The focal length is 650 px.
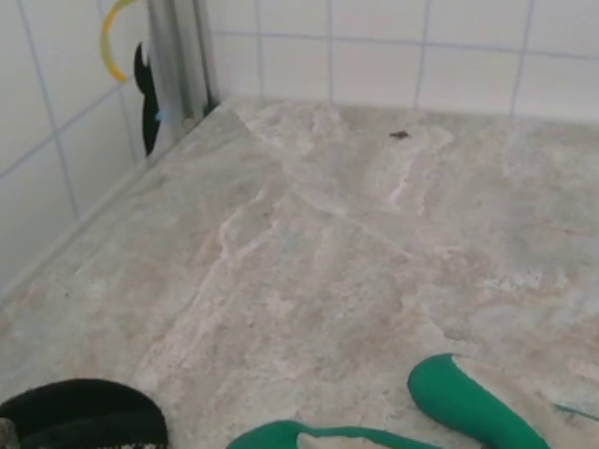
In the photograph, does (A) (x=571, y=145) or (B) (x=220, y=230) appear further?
(A) (x=571, y=145)

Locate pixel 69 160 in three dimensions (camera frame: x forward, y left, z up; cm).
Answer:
(44.5, 15.5, 4.3)

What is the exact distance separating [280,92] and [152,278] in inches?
10.46

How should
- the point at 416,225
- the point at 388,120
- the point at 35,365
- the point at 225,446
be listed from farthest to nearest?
the point at 388,120
the point at 416,225
the point at 35,365
the point at 225,446

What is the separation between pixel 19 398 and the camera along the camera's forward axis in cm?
24.1

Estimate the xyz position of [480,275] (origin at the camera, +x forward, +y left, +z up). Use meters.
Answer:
(0.314, -0.088, -0.025)

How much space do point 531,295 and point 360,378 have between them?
9.5 centimetres

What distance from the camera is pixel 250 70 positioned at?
1.803 feet

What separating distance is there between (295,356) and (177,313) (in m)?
0.065

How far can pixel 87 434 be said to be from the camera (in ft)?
0.766

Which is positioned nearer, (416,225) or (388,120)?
(416,225)

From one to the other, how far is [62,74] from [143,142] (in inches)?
4.32

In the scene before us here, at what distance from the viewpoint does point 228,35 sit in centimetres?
53.9

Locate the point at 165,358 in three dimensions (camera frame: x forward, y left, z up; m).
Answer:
(0.284, 0.058, -0.058)

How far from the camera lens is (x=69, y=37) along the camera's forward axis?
431 mm

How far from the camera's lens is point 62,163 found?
0.437 m

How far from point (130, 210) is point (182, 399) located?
158 mm

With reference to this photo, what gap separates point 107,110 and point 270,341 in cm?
26.7

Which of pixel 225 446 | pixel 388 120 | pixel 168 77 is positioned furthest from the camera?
pixel 168 77

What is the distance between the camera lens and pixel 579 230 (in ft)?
1.112

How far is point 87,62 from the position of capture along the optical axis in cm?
45.1

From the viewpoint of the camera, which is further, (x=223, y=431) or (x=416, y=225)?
(x=416, y=225)

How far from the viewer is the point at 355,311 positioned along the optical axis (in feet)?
0.981
